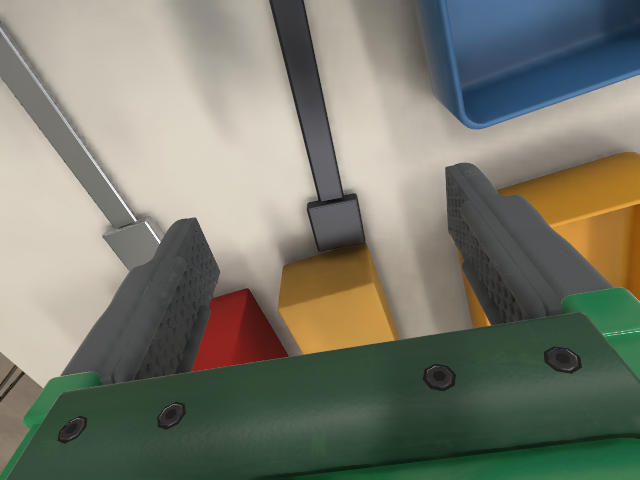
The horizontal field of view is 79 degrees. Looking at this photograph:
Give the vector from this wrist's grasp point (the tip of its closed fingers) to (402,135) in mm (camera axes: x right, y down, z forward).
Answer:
(45, -53, 67)

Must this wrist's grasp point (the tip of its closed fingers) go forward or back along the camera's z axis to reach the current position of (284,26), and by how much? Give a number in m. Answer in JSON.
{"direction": "forward", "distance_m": 0.034}

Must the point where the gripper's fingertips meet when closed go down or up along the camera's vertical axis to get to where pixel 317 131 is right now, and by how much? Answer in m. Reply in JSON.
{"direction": "up", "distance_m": 0.053}

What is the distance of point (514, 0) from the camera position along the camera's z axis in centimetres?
18.2

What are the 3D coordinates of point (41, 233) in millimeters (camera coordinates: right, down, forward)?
(-182, -4, 254)

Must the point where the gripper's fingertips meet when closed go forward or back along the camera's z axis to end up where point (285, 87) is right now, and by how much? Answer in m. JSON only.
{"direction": "forward", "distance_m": 0.053}

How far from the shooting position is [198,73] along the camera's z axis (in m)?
0.202

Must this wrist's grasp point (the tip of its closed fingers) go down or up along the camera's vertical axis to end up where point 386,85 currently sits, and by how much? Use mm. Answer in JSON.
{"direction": "up", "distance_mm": 75}

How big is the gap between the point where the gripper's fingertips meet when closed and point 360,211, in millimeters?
97

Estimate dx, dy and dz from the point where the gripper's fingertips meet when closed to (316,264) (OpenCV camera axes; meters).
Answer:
(-0.004, 0.023, 0.101)

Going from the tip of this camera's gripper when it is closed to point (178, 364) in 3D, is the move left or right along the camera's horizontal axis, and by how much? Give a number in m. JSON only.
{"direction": "left", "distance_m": 0.044}

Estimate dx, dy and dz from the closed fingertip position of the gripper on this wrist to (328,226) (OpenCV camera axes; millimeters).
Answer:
(4, -2, 89)

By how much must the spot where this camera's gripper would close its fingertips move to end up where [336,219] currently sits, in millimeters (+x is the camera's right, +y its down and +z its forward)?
(9, -6, 86)

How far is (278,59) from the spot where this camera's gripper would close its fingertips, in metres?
0.099

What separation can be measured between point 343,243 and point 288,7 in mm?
133

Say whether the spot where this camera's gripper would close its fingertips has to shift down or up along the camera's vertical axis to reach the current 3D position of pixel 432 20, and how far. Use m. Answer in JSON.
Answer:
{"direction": "up", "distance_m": 0.083}

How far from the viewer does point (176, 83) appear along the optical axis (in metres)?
0.205

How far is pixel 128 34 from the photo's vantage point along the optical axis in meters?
0.192
